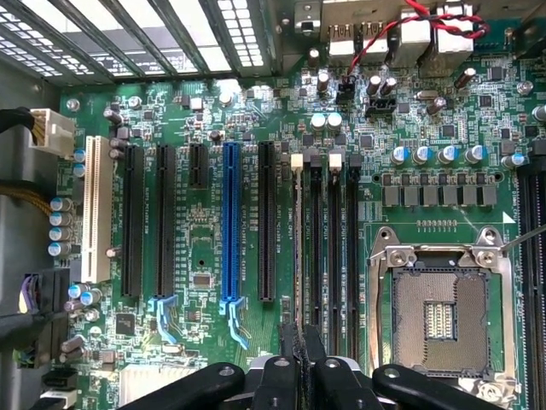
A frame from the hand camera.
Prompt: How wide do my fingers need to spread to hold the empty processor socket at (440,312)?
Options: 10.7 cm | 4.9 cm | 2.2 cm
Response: 4.9 cm

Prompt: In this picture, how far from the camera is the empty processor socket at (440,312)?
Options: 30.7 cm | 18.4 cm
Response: 18.4 cm

